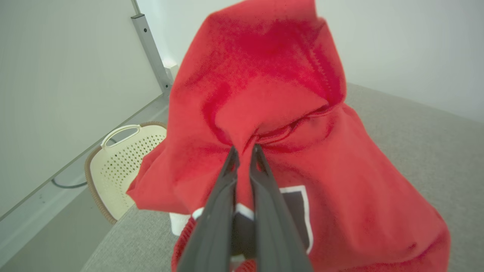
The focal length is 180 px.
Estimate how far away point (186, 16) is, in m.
0.57
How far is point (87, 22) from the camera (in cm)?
48.3
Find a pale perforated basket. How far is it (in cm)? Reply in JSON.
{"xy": [113, 161], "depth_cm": 56.2}
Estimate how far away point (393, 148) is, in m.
0.22
